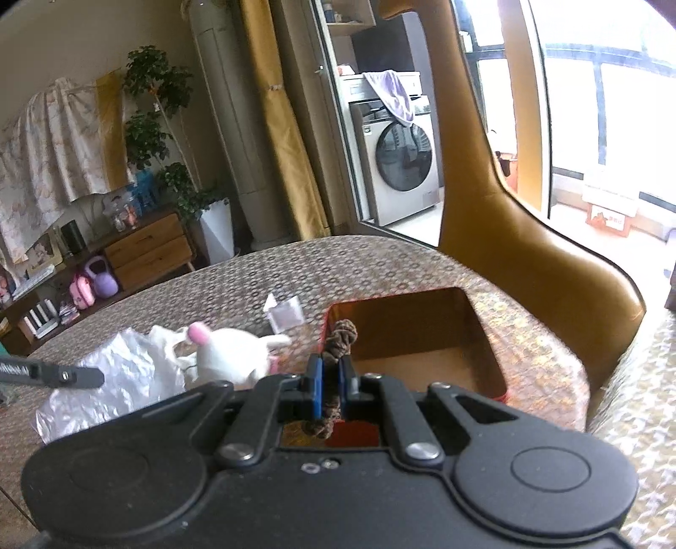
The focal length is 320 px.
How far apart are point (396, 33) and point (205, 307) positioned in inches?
82.74

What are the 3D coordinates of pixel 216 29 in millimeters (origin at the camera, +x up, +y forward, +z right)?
(1373, 1161, -618)

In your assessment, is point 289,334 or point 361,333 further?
point 289,334

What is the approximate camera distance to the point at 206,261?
1.839 metres

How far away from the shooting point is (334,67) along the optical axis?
4.195 feet

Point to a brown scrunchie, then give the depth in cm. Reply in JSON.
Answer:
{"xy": [342, 336], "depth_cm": 14.3}

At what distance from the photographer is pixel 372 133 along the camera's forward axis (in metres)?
1.600

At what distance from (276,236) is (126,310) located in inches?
50.50

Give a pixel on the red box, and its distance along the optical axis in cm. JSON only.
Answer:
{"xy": [414, 338], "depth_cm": 38.9}

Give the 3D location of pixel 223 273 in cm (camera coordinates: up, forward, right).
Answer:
(3.1, 67.7, -24.3)

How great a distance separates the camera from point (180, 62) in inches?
51.82

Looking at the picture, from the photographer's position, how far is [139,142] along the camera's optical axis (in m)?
1.352

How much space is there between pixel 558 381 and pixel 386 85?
1.801m

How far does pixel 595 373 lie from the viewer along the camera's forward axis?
0.452 metres

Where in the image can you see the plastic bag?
(114, 380)

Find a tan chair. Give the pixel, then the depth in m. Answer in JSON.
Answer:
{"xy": [528, 237], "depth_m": 0.593}

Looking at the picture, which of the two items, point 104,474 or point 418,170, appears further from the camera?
point 418,170

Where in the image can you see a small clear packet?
[285, 313]

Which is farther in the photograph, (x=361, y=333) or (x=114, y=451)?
(x=361, y=333)

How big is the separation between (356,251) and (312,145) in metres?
1.140

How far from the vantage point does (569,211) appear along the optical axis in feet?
5.369

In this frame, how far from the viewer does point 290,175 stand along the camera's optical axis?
1563mm

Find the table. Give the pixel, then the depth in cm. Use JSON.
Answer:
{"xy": [338, 266], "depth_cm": 58.9}
